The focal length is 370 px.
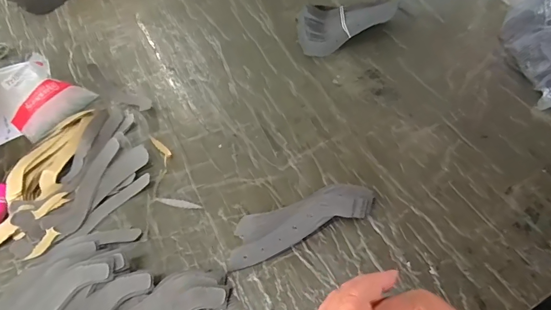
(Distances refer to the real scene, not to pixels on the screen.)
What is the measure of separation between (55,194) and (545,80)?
27.73 inches

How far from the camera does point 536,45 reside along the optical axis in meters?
0.548

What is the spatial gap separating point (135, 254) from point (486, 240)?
0.424m

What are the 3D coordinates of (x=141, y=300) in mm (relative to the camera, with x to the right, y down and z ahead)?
(-148, 161, 411)

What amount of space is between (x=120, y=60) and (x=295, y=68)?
1.019 feet

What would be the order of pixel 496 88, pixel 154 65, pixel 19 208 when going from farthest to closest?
pixel 154 65 → pixel 496 88 → pixel 19 208

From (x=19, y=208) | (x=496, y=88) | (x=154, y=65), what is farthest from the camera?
(x=154, y=65)

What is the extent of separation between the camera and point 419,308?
0.896ft

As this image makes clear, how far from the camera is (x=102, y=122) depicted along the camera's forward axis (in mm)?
567

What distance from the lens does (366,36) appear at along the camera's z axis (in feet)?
2.098

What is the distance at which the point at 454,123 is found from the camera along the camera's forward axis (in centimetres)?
52.3

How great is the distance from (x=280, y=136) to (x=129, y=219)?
235mm

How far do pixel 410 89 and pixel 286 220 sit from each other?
30.3 cm

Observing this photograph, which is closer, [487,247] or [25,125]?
[487,247]

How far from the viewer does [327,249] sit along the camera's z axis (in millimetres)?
440

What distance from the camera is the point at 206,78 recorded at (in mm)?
624

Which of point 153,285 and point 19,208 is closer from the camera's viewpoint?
point 153,285

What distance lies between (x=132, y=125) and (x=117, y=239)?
188 mm

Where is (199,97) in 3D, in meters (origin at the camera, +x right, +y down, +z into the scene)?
(-0.123, -0.094, 0.602)

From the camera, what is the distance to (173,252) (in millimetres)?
458

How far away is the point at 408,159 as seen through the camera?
1.651 feet

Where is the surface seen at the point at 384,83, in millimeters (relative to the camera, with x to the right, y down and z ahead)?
(177, -116, 586)

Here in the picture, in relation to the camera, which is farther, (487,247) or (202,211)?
(202,211)
